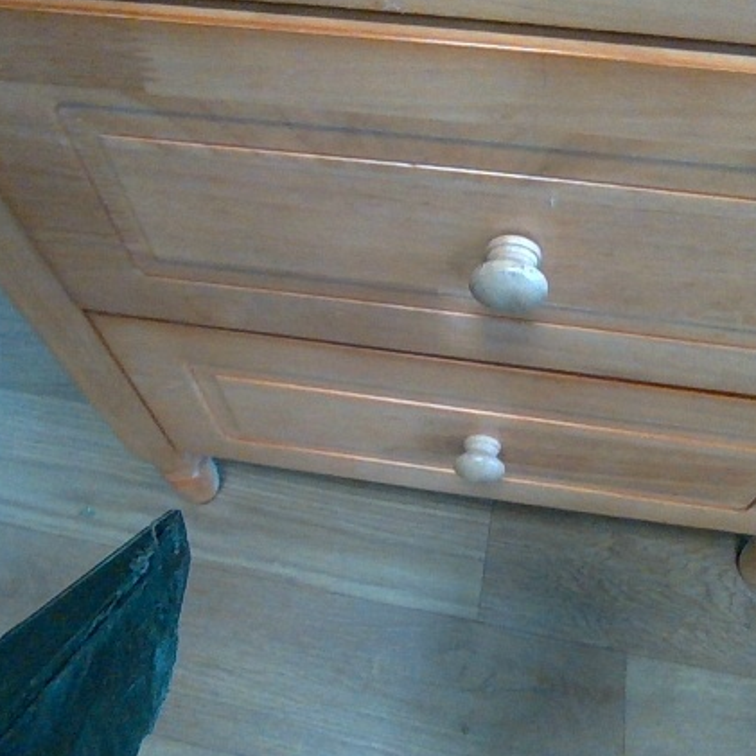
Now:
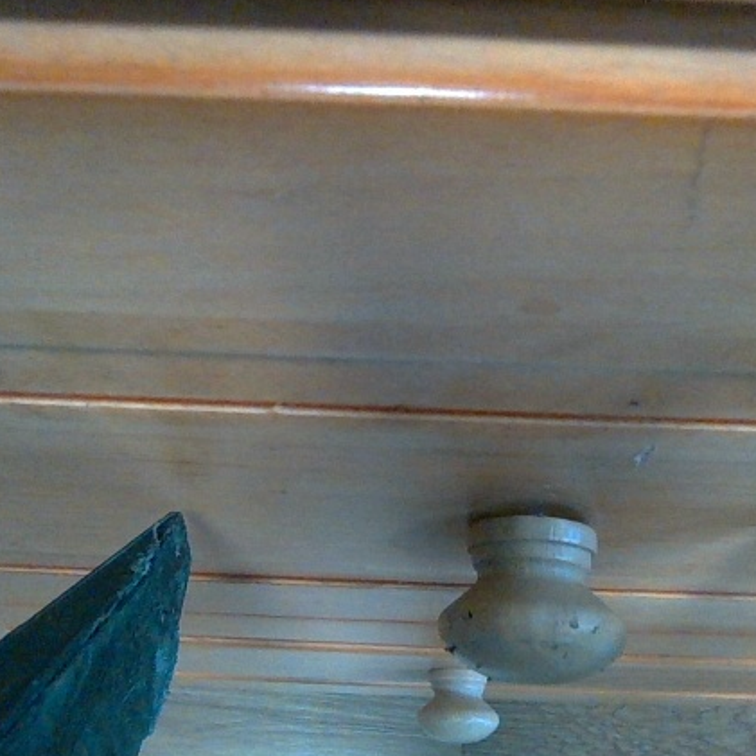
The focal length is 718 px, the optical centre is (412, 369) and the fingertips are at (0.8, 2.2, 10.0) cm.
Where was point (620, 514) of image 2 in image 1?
[559, 242]
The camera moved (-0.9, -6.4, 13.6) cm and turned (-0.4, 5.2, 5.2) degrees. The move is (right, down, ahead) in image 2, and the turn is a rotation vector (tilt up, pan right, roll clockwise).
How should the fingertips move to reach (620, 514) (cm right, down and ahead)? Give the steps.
In image 1: (559, 242)
Lens distortion: small
With the camera's turn undone = (559, 242) rotated by (0.4, -5.2, -5.2) degrees = (480, 229)
Shift in y = 229 − 514 = -285 px
Pixels from centre = 229 − 369 = -140 px
Depth = (focal length × move down − pixels from centre × move ahead) / shift = (718 × (-6.4) − (-140) × 13.6) / (-285) = (-4595.2 − (-1904)) / (-285) = -2691.2 / (-285) = 9.4 cm
Right of the camera = (x − centre x) × depth / focal length = (620 − 412) × 9.4 / 718 = 2.7 cm
Down from the camera = (y − centre y) × depth / focal length = (514 − 369) × 9.4 / 718 = 1.9 cm
From the fingertips = (right, down, depth) − fingertips = (2.7, 1.9, 9.4) − (0.8, 2.2, 10.0) = (1.9, -0.3, -0.6) cm
If I closed now, would that point be between the fingertips? yes
